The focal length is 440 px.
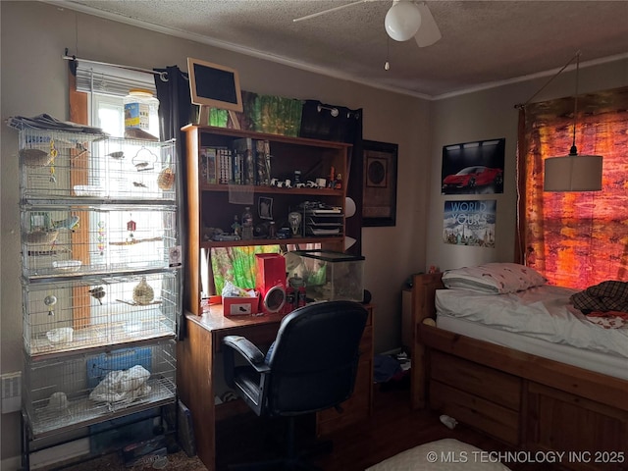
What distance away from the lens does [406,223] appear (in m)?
4.13

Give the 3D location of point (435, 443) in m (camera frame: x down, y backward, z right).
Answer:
(0.69, -1.47, 0.40)

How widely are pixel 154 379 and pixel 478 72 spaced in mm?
3172

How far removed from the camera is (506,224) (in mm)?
3672

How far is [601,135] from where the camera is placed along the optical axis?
10.1 ft

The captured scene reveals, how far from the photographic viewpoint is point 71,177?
2.34 meters

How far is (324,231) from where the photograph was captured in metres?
2.95

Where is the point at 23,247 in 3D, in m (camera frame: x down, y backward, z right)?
(0.06, -2.16, -1.42)

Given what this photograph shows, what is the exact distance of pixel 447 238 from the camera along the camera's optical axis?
409cm

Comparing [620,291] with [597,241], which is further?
[597,241]

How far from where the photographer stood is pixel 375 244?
3.90m

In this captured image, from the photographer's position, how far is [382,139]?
3.87 metres

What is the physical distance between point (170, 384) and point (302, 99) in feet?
7.01

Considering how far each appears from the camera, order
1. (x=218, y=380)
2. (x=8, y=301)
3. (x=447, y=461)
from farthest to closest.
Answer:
(x=218, y=380) → (x=8, y=301) → (x=447, y=461)

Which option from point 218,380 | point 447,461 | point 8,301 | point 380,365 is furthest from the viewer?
point 380,365

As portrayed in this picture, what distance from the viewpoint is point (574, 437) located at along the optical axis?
7.60 feet

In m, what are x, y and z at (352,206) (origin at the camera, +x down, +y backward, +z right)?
(-0.23, -3.52, 0.31)

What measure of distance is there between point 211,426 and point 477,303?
170cm

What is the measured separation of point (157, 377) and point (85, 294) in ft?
2.11

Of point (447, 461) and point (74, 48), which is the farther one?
point (74, 48)

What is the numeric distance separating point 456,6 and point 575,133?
1538 mm

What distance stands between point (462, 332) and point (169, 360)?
1823 millimetres
